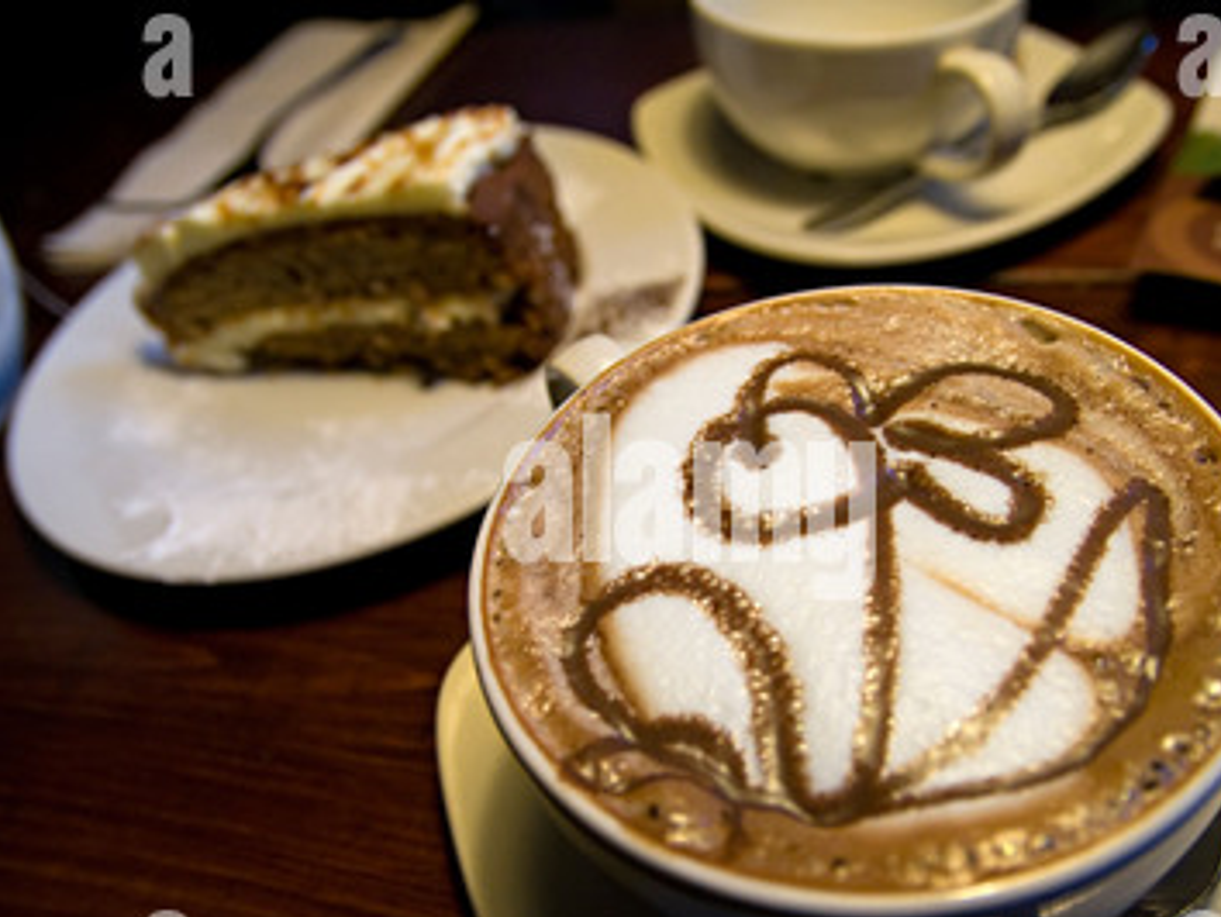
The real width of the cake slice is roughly 2.3 in.
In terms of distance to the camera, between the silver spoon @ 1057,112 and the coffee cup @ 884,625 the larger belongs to the silver spoon.
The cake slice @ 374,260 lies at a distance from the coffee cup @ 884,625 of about 9.2 in.
